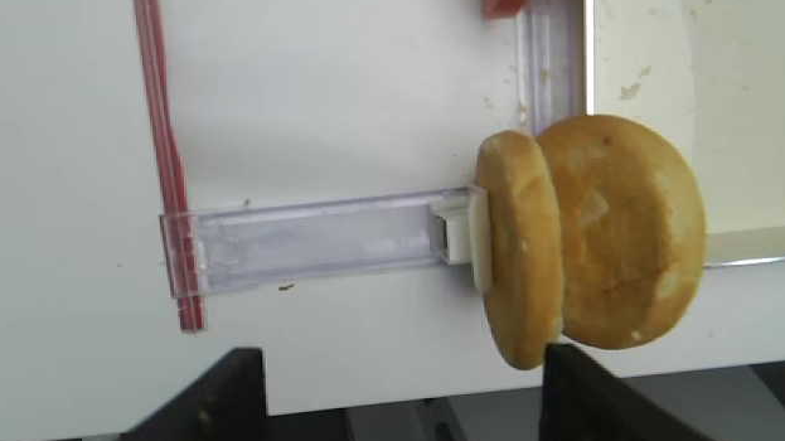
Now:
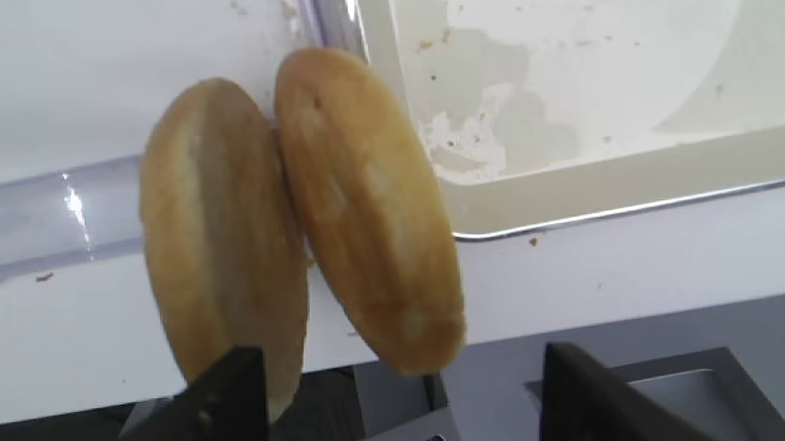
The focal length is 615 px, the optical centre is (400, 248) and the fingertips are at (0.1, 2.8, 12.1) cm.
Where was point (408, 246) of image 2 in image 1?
[680, 221]
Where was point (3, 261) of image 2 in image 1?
[260, 268]
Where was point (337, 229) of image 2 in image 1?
[582, 236]
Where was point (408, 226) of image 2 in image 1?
[681, 208]
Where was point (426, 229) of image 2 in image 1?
[692, 213]
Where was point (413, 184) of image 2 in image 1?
[686, 184]
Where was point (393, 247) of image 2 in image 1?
[670, 222]
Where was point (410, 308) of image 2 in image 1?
[669, 270]
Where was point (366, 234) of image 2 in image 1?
[631, 225]
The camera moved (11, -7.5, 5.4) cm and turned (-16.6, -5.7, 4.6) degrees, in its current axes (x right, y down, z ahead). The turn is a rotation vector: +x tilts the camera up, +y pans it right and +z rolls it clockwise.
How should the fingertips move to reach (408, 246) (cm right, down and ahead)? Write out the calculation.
Match in image 1: (680, 221)
Lens distortion: small
Without the rotation = (680, 221) rotated by (16.6, 5.7, -4.6) degrees = (768, -1)
Disparity in x = 768 - 408 = 360 px
Pixels from centre = 768 - 400 = 368 px
Depth = (focal length * move right - pixels from centre * move ahead) / disparity = (615 * 11 - 368 * 5.4) / 360 = (6765 - 1987.2) / 360 = 4777.8 / 360 = 13.3 cm
Right of the camera = (x - centre x) * depth / focal length = (408 - 400) * 13.3 / 615 = 0.2 cm
Down from the camera = (y - centre y) * depth / focal length = (246 - 248) * 13.3 / 615 = 0.0 cm
Offset = (right, down, depth) - fingertips = (0.2, 0.0, 13.3) - (0.1, 2.8, 12.1) = (0.1, -2.8, 1.2) cm
Between the fingers? no
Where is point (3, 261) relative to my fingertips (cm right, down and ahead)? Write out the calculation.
Match in image 1: (260, 268)
Lens distortion: small
Without the rotation = (260, 268) rotated by (16.6, 5.7, -4.6) degrees = (315, 97)
Disparity in x = 315 - 3 = 312 px
Pixels from centre = 315 - 400 = -85 px
Depth = (focal length * move right - pixels from centre * move ahead) / disparity = (615 * 11 - (-85) * 5.4) / 312 = (6765 - (-459)) / 312 = 7224 / 312 = 23.2 cm
Right of the camera = (x - centre x) * depth / focal length = (3 - 400) * 23.2 / 615 = -15.0 cm
Down from the camera = (y - centre y) * depth / focal length = (261 - 248) * 23.2 / 615 = 0.5 cm
Offset = (right, down, depth) - fingertips = (-15.0, 0.5, 23.2) - (0.1, 2.8, 12.1) = (-15.1, -2.3, 11.1) cm
Between the fingers? no
